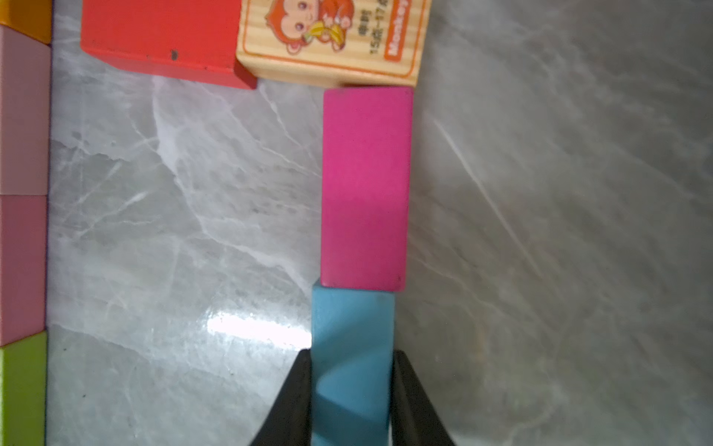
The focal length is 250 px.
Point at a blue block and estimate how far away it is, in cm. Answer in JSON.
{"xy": [352, 320], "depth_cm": 8.4}
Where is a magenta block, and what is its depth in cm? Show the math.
Pixel: (364, 185)
Opposite edges: (322, 187), (409, 189)
Apparent span = √((409 - 322)² + (189 - 187)²) = 87 px
Real span ≈ 2.8 cm
Depth = focal length · real span / apparent span = 250 · 2.8 / 87 = 8.0 cm
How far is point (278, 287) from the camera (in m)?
0.103
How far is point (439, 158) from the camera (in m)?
0.091
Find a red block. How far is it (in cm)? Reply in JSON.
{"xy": [162, 34], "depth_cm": 8.5}
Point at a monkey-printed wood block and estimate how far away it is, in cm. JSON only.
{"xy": [331, 38], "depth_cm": 7.8}
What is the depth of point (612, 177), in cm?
8.5
